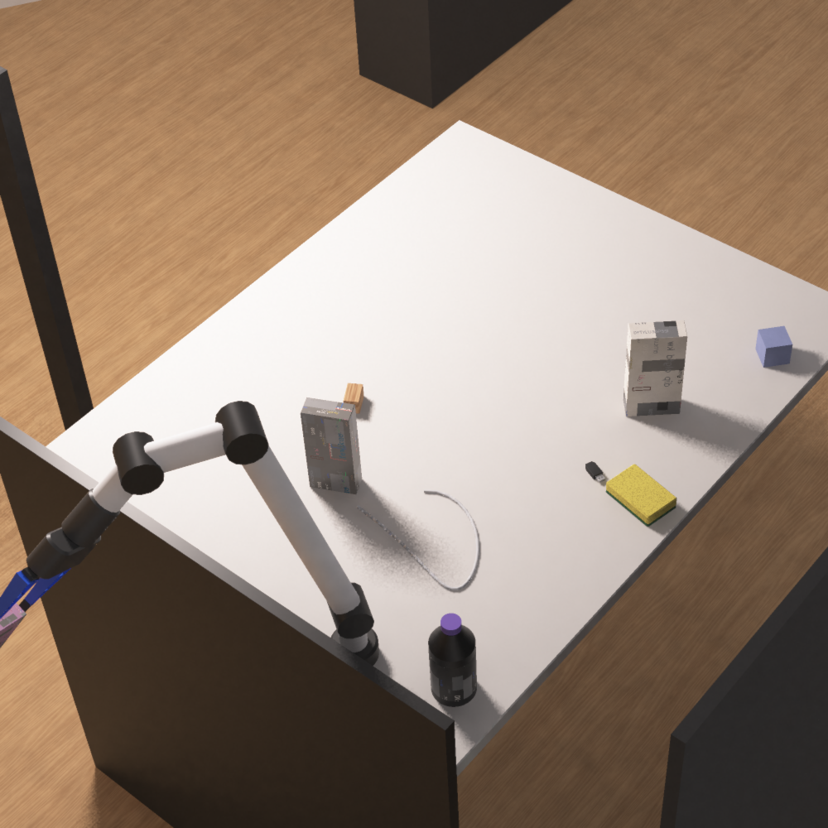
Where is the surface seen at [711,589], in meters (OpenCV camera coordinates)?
(0.653, 0.386, 3.817)

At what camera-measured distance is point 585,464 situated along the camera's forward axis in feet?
9.39

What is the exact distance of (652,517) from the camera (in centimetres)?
277.0

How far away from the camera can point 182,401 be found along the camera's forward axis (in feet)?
9.89

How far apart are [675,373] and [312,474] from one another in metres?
0.62

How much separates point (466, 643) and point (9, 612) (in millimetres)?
638

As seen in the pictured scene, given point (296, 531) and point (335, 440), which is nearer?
point (296, 531)

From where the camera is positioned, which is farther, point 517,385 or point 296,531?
point 517,385

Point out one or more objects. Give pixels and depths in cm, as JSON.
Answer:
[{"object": "box", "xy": [654, 368], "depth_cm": 286.3}]

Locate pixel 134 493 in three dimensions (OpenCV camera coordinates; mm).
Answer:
(-359, 102, 2235)

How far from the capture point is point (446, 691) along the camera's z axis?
99.80 inches

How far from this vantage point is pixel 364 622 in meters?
2.53

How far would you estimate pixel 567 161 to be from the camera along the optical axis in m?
4.86

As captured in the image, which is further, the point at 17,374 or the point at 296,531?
the point at 17,374

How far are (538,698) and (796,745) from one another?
1.24m

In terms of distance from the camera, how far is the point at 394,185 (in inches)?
133.71

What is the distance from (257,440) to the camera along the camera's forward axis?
2197 millimetres

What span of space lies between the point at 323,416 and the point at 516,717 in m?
1.14
